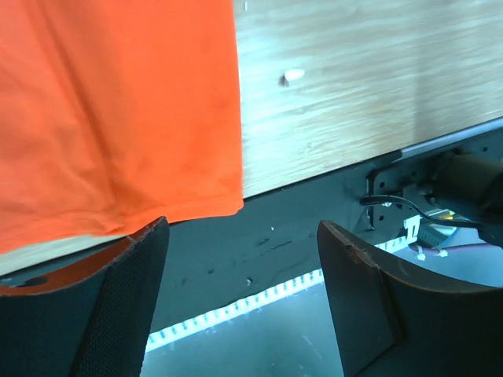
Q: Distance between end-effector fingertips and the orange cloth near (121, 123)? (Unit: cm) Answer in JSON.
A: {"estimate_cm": 12.3}
